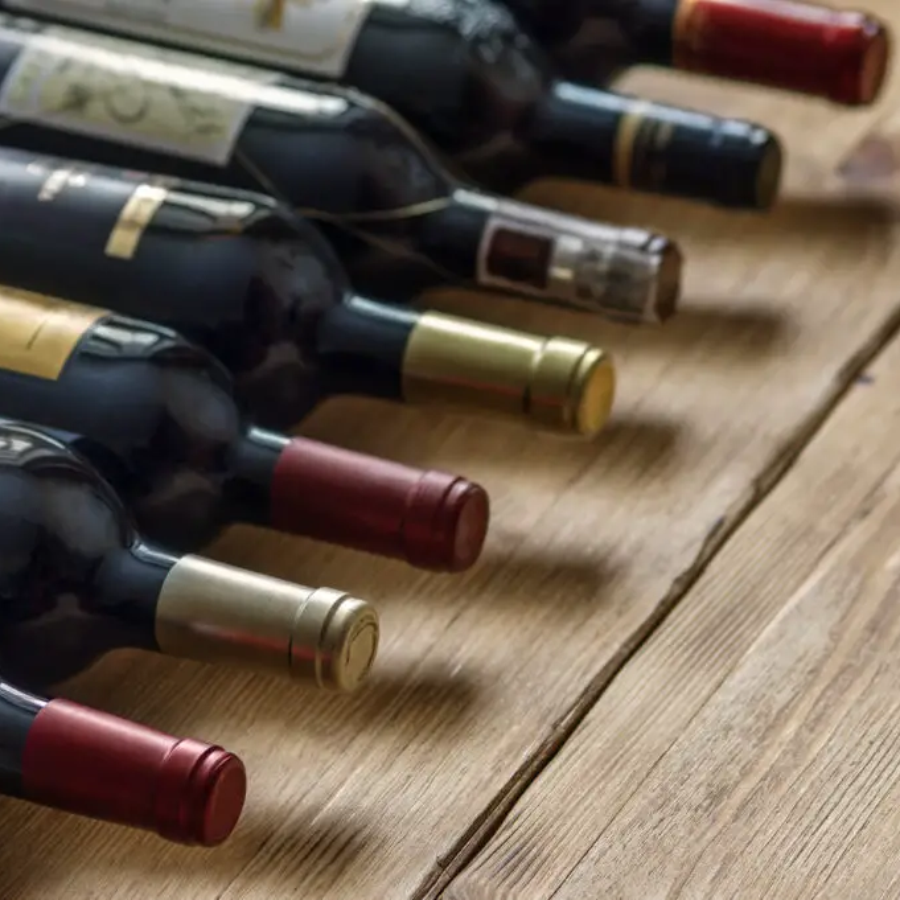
what is distance of the dark red bottle cap near (131, 776) to the camera
742 mm
For this image, determine the depth of the bottle neck near (468, 368).
876 mm
What's the length of the vector from the white wine label near (132, 94) to the cream colored foil capsule near (266, 624)?
232 mm
Estimate the distance between the camera and the white wine label near (132, 94).
938 mm
